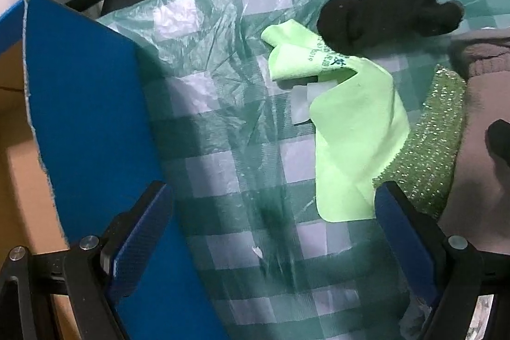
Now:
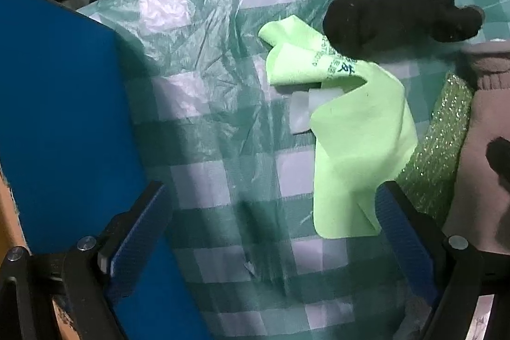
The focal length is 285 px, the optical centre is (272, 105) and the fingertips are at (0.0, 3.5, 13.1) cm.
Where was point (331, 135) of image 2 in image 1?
[328, 123]
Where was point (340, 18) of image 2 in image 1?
[331, 19]
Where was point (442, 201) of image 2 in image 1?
[438, 184]
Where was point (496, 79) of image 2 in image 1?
[488, 63]
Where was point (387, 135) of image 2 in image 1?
[380, 121]
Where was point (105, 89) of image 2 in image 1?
[125, 89]
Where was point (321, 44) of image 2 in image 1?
[317, 43]
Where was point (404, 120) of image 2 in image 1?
[395, 107]
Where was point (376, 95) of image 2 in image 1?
[366, 85]
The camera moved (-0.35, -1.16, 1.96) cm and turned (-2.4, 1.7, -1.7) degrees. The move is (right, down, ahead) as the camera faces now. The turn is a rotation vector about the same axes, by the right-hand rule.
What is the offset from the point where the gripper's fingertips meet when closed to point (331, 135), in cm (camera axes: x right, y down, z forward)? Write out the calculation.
Match in image 1: (328, 123)
Lens distortion: small
With the camera's turn undone = (328, 123) rotated by (2.4, -1.7, 1.7) degrees = (319, 112)
Disparity in y = 112 - 135 = -23 px
Pixels from centre = 112 - 105 = 7 px
Depth = (focal length * move down - pixels from centre * move ahead) / disparity = (285 * (-1.16) - 7 * 1.96) / (-23) = (-330.6 - 13.72) / (-23) = -344.32 / (-23) = 15.0 cm
Right of the camera = (x - centre x) * depth / focal length = (331 - 272) * 15.0 / 285 = 3.1 cm
Down from the camera = (y - centre y) * depth / focal length = (135 - 105) * 15.0 / 285 = 1.6 cm
From the fingertips = (right, down, depth) - fingertips = (3.1, 1.6, 15.0) - (0.0, 3.5, 13.1) = (3.1, -1.9, 1.9) cm
Between the fingers? no
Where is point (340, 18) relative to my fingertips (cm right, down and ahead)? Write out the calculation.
Match in image 1: (331, 19)
Lens distortion: too large to triangulate
Estimated depth ~ 14.4 cm
Right of the camera ~ 3.6 cm
Down from the camera ~ -4.6 cm
From the fingertips = (right, down, depth) - fingertips = (3.6, -4.6, 14.4) - (0.0, 3.5, 13.1) = (3.6, -8.1, 1.3) cm
Between the fingers? no
